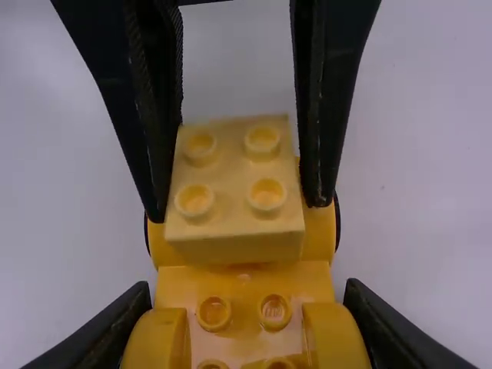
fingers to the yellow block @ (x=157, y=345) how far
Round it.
Estimated at 3 centimeters.

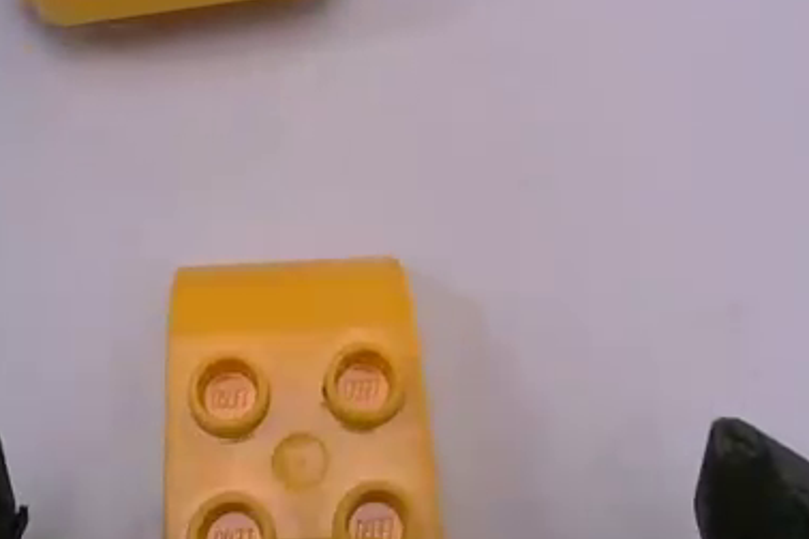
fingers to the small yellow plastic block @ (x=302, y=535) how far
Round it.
Estimated at 1 centimeter.

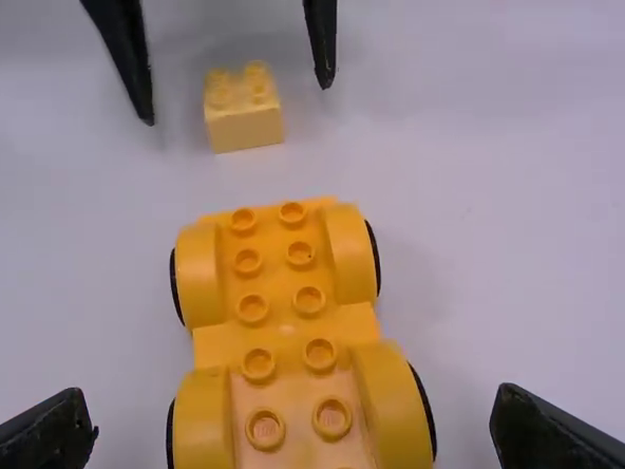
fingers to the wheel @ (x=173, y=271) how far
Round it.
Estimated at 6 centimeters.

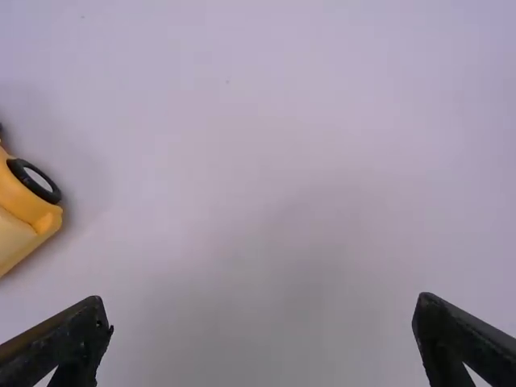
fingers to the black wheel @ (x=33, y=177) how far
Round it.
Estimated at 13 centimeters.

